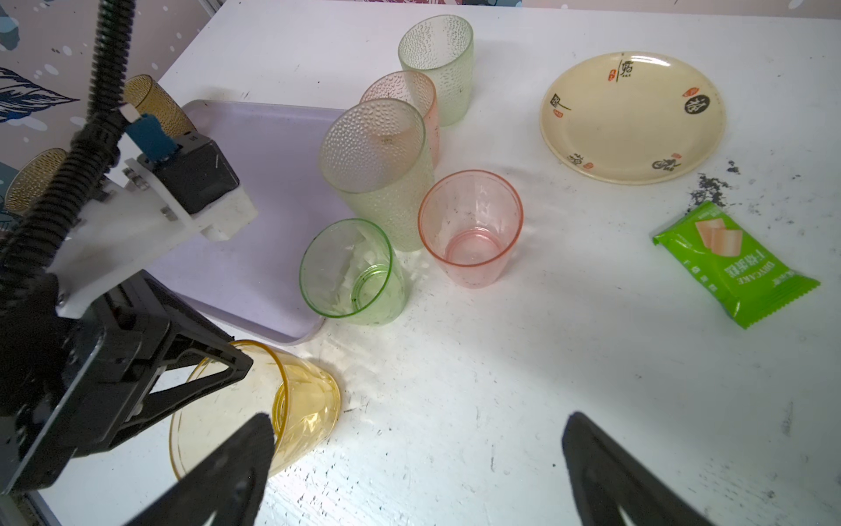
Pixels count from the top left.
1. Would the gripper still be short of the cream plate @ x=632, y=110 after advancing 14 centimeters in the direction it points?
yes
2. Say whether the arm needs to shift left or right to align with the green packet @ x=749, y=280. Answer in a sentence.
In this image, the green packet @ x=749, y=280 sits on the gripper's right.
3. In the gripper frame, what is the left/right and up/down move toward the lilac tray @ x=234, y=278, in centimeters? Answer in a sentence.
To line the gripper up with the lilac tray @ x=234, y=278 in its own frame, it should move 20.4 centimeters left and 8.1 centimeters down.
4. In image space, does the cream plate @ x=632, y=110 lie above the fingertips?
Yes.
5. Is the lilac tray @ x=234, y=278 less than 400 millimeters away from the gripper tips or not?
yes
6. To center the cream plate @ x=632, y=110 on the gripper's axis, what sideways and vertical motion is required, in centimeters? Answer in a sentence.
To line the gripper up with the cream plate @ x=632, y=110 in its own frame, it should move 21.6 centimeters right and 7.8 centimeters up.
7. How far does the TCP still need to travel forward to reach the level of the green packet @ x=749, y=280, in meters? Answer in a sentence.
The gripper's remaining advance to be level with the green packet @ x=749, y=280 is 0.115 meters.
